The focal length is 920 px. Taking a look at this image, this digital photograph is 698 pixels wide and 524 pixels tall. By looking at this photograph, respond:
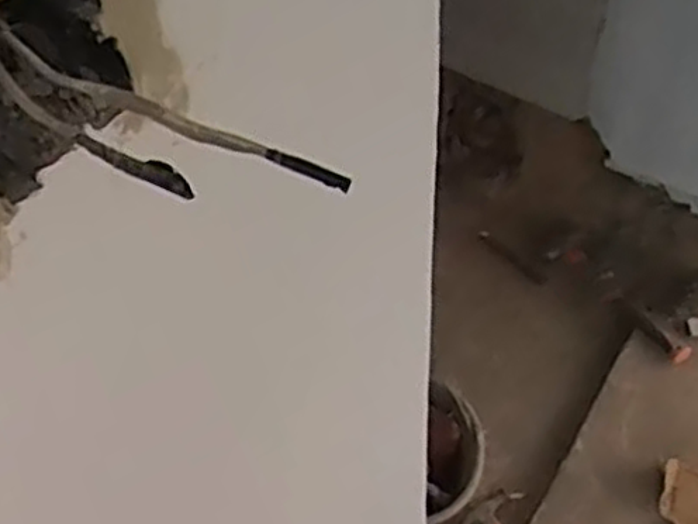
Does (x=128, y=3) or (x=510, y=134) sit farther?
(x=510, y=134)

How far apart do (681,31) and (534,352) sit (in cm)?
58.3

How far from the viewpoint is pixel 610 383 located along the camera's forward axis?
1606 mm

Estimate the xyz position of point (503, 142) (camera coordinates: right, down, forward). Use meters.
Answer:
(0.284, -0.218, 1.673)

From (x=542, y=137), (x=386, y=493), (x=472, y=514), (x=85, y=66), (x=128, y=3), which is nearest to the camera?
(x=128, y=3)

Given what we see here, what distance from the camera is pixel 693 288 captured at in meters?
1.64

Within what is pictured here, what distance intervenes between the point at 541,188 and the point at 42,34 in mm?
1460

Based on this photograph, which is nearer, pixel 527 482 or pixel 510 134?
pixel 527 482

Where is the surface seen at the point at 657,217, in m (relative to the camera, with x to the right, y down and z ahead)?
(0.557, -0.080, 1.628)

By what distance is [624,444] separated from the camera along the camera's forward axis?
153.4 centimetres

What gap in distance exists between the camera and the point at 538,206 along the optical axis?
1713 mm

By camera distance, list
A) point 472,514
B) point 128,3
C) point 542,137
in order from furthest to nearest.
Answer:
1. point 542,137
2. point 472,514
3. point 128,3

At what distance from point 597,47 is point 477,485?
29.33 inches

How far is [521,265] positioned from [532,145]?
0.23 m

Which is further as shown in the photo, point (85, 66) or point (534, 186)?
point (534, 186)

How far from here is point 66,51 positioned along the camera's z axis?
12.53 inches

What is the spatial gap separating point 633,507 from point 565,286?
1.424 feet

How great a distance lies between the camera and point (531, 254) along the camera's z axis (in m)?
1.75

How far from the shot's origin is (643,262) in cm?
166.6

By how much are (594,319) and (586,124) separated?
0.36m

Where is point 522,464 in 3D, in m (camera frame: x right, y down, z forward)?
(0.288, 0.334, 1.504)

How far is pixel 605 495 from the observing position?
1458 millimetres

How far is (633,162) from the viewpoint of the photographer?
5.262 feet
